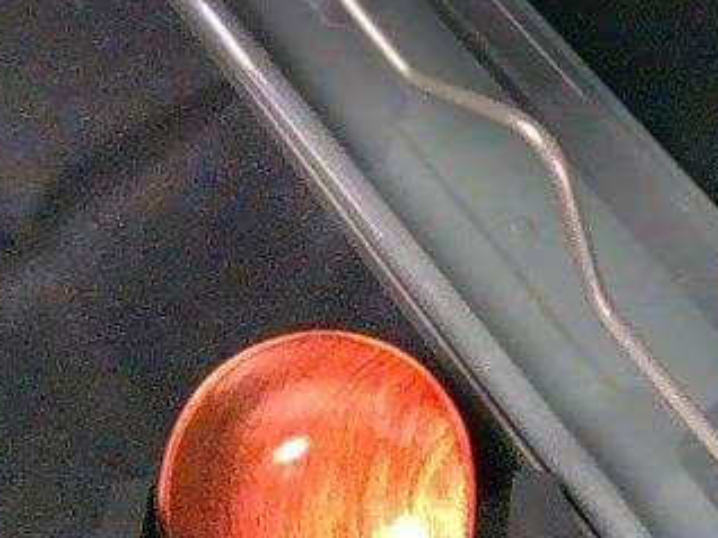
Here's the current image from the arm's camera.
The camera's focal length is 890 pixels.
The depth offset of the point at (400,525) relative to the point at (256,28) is -2.7 cm.
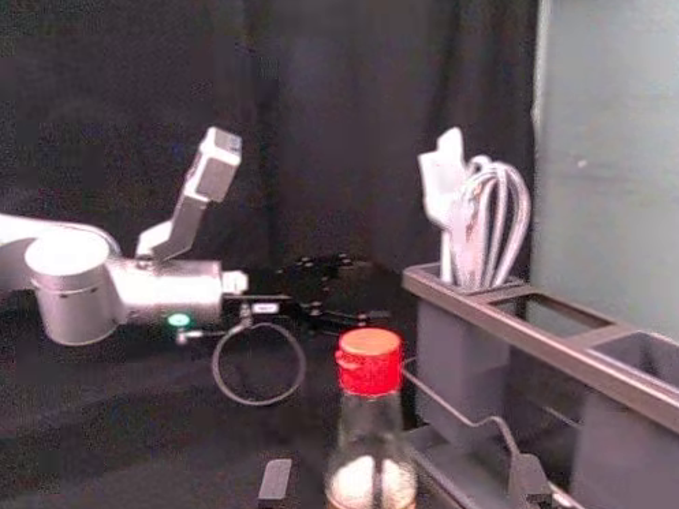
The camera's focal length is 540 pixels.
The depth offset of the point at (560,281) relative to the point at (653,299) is 15.7 cm.
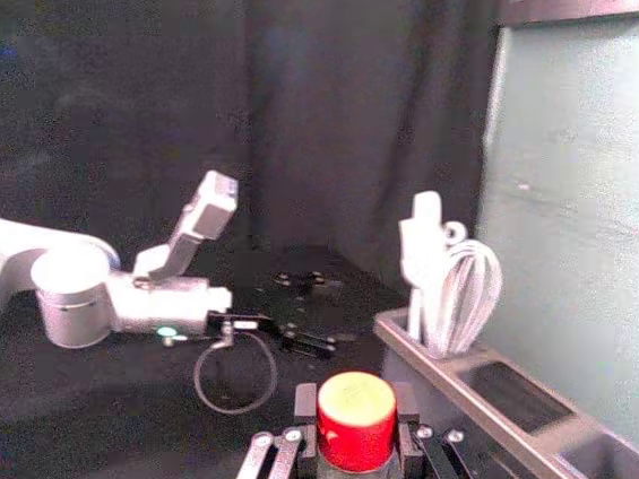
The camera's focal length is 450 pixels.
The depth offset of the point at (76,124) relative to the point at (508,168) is -17.5 cm.
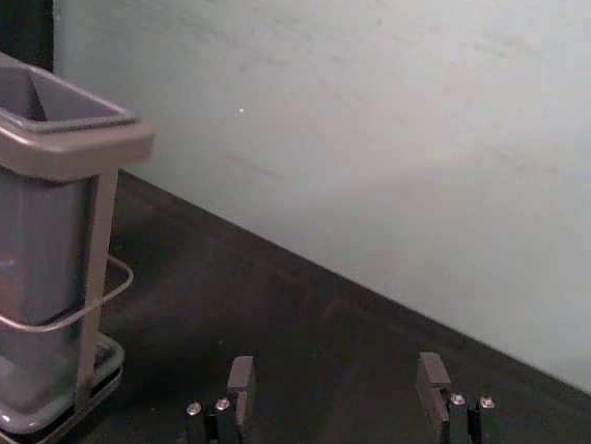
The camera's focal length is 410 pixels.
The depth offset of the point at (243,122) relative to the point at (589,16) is 21.6 cm.
